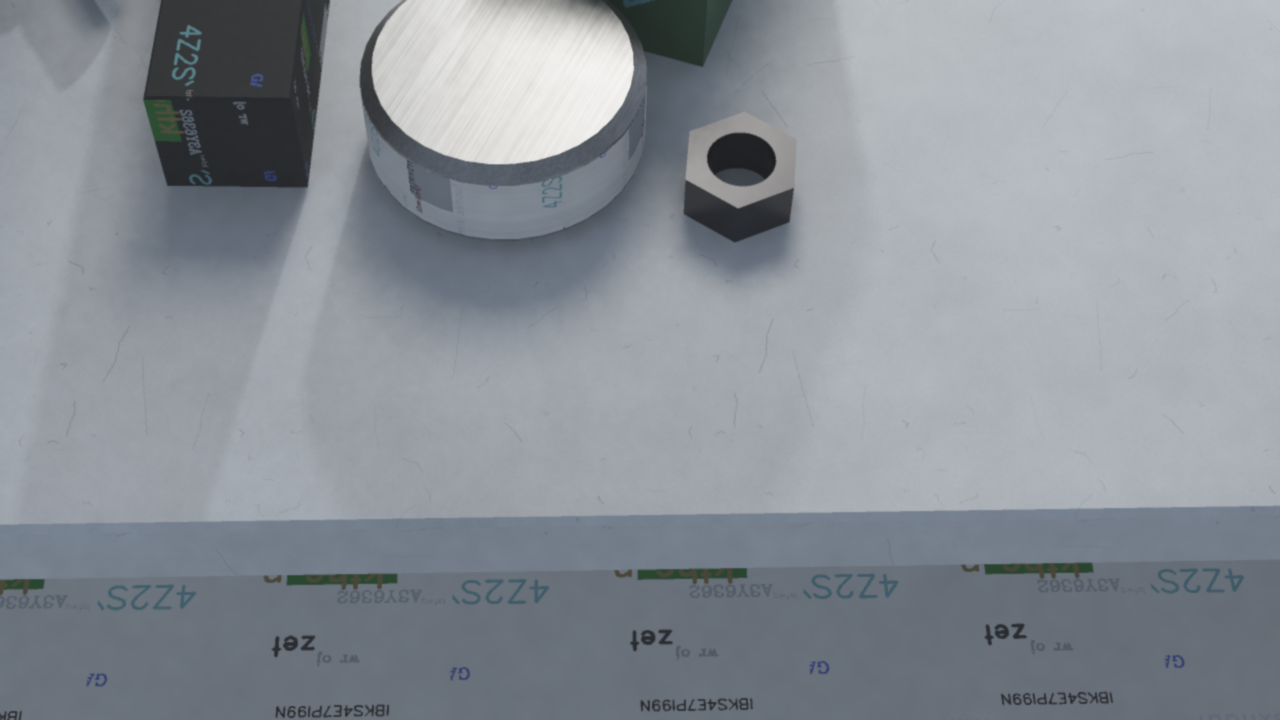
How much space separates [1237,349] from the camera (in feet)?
1.930

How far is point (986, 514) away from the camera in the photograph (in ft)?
1.829

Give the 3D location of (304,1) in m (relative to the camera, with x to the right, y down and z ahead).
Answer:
(-0.100, -0.106, 0.603)

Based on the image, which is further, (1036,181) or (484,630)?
(484,630)

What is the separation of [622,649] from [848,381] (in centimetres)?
93.0

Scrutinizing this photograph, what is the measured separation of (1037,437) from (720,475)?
0.090 meters

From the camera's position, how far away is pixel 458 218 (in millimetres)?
594

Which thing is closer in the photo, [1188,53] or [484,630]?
[1188,53]

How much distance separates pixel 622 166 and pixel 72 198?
0.166 m

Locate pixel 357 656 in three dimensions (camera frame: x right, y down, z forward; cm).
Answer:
(-20.6, 21.6, 147.7)

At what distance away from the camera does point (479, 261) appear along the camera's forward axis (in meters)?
0.601

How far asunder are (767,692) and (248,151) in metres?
0.942

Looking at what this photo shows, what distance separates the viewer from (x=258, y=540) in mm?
556

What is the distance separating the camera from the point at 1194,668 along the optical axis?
58.43 inches

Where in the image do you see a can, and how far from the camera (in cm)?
(504, 112), 58.7 cm

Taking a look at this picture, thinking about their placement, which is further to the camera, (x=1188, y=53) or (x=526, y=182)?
(x=1188, y=53)

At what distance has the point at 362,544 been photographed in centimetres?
56.0

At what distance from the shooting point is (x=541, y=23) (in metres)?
0.607
